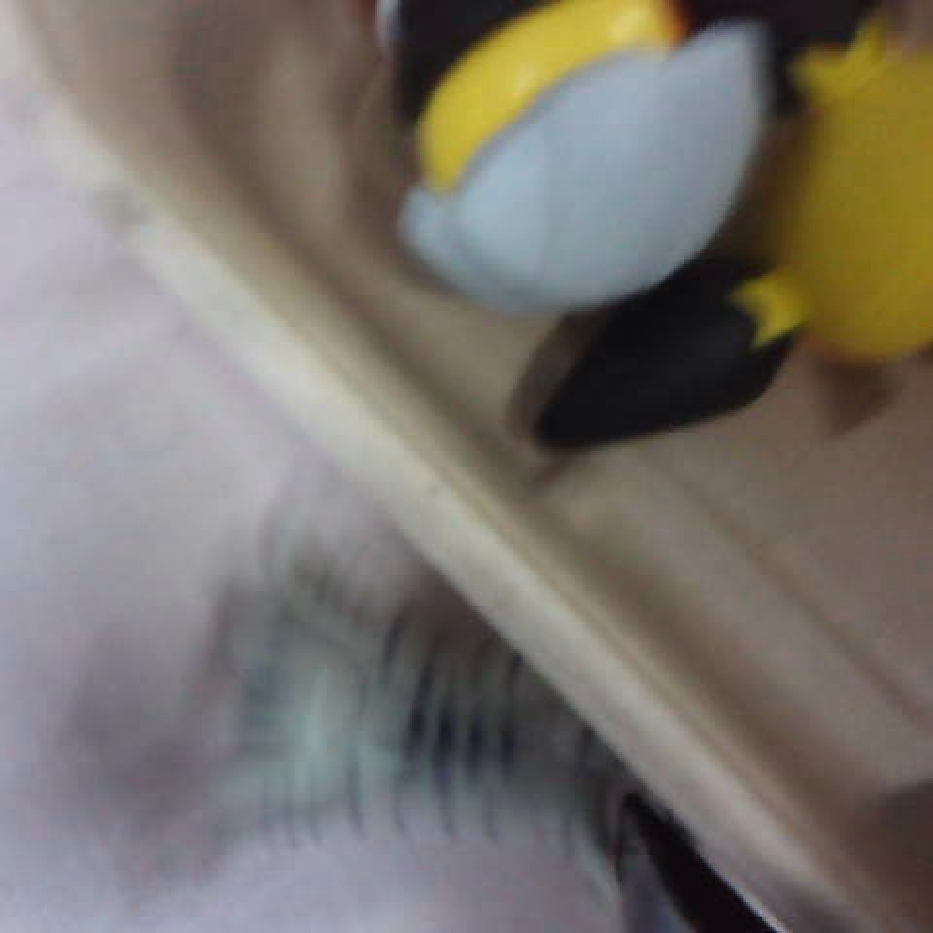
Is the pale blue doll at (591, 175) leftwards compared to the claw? No.
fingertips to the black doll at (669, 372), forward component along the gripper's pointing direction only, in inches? About 1.3 inches, forward only.
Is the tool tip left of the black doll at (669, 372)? Yes.
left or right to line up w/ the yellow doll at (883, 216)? Right, I think.
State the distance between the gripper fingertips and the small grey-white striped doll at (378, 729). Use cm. Around 2.4 centimetres to the small grey-white striped doll at (378, 729).
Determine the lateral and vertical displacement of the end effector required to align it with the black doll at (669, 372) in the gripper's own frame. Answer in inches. The alignment correction needed for the black doll at (669, 372) in gripper coordinates is 1.7 inches right and 1.4 inches up.
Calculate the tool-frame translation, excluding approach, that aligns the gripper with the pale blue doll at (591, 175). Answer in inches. The sideways and vertical offset from the gripper's axis to the pale blue doll at (591, 175) is 1.2 inches right and 2.4 inches up.
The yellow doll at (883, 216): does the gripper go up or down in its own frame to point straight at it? In the gripper's own frame, pointing straight at the yellow doll at (883, 216) requires the gripper to move up.
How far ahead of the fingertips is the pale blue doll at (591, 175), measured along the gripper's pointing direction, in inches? Looks like 1.1 inches.
